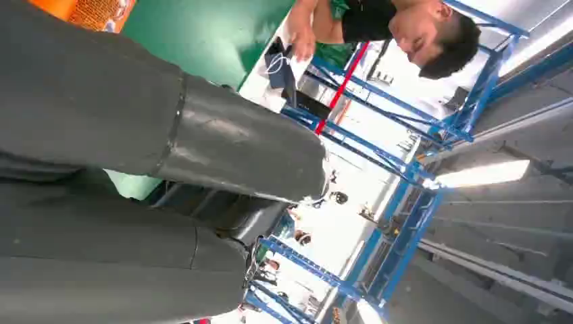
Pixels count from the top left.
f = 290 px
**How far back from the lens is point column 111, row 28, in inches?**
11.9in

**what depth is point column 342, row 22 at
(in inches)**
47.5in

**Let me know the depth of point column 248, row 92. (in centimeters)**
92.6cm

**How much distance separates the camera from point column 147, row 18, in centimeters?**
43.9cm

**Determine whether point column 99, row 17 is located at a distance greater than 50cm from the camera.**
no

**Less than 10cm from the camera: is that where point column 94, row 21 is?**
no

